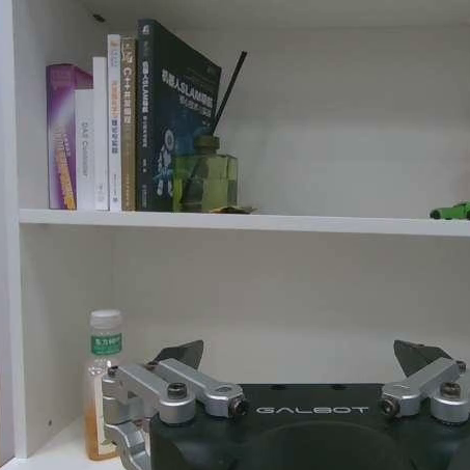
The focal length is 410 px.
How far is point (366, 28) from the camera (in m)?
0.683
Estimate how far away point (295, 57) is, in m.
0.702
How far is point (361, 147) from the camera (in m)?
0.704
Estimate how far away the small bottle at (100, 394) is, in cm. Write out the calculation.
Actual span ≈ 20.7 cm
Opposite edges: (97, 460), (106, 310)
Span in the image = √((106 - 97)² + (460 - 310)²) = 150 px
Depth = focal length · actual span / span in the image = 410 · 20.7 / 150 = 56.6 cm
